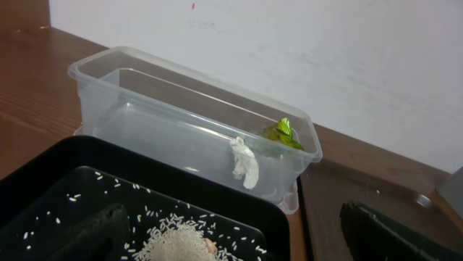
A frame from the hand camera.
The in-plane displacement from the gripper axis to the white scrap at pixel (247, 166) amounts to 17 millimeters to the right and 98 millimeters down.
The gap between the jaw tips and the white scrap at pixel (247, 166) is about 203 millimeters.
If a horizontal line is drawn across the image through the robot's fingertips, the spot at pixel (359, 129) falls above it.
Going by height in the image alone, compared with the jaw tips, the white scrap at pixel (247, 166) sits higher.
